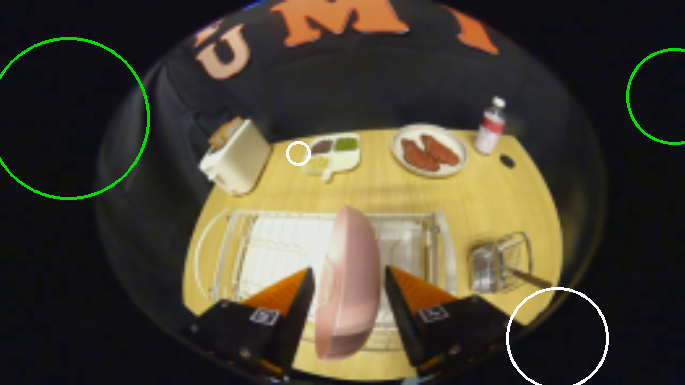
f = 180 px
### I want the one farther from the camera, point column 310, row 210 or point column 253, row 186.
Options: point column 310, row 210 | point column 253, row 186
point column 253, row 186

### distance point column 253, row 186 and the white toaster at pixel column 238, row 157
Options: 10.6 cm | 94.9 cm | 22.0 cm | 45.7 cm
10.6 cm

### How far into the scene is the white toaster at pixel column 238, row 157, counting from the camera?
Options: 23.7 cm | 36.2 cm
36.2 cm

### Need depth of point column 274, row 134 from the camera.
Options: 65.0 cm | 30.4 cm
65.0 cm

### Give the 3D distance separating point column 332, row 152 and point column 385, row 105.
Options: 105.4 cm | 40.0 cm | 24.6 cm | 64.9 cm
24.6 cm

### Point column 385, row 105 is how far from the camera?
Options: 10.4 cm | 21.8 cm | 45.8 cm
45.8 cm

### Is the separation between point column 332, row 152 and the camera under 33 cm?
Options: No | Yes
No

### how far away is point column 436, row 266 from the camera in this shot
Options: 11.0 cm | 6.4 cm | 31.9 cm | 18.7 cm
18.7 cm

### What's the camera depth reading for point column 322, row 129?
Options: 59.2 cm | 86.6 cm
59.2 cm

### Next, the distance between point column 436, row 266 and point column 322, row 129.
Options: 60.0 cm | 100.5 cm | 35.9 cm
60.0 cm

